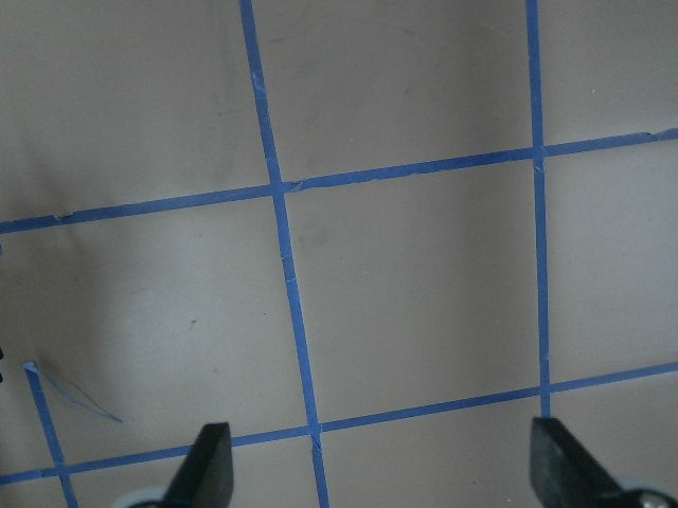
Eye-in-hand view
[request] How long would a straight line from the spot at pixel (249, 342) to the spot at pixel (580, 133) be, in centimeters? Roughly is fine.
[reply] 36 cm
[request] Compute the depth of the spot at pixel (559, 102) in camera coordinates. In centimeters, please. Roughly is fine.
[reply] 44 cm
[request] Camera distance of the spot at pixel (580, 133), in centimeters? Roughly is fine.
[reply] 45 cm
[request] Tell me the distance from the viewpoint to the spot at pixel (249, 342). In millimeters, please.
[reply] 462 mm
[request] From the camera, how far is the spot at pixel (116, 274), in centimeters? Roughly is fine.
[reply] 44 cm
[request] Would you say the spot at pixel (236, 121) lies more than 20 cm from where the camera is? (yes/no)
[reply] Yes
